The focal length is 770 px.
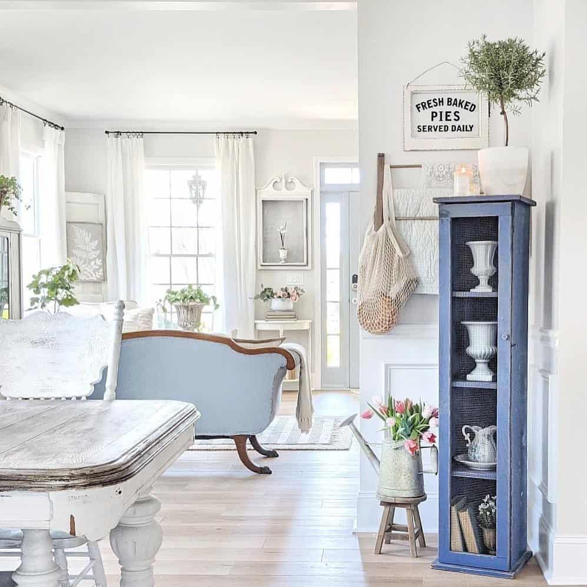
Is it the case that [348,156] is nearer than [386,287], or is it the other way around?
[386,287]

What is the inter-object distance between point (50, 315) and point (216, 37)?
3586 millimetres

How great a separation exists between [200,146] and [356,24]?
351cm

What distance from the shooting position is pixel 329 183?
8258mm

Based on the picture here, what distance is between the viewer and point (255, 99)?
7223mm

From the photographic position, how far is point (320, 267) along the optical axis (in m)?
8.27

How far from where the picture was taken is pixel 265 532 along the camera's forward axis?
3.68 m

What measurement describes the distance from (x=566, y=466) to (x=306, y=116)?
563cm

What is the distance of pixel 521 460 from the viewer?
3176 millimetres

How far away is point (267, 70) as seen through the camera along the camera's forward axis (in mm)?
6258

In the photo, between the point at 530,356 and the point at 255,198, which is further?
the point at 255,198

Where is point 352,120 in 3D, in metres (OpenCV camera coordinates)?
(0.62, -1.83, 8.13)

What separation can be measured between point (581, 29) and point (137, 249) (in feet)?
19.2

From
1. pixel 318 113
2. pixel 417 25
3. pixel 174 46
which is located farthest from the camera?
pixel 318 113

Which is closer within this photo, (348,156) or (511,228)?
(511,228)

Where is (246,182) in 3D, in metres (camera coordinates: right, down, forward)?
(-0.49, -1.17, 8.16)

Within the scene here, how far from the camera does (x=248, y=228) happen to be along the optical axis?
26.8 feet

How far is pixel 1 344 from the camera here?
7.78 ft

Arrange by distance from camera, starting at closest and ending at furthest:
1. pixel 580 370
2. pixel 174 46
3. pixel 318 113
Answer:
pixel 580 370, pixel 174 46, pixel 318 113

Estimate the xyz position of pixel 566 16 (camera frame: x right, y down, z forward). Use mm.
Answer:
(1056, -1072, 2980)

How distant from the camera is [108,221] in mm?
8133

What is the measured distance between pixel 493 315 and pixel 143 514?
5.67ft

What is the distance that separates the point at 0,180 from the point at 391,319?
9.45ft
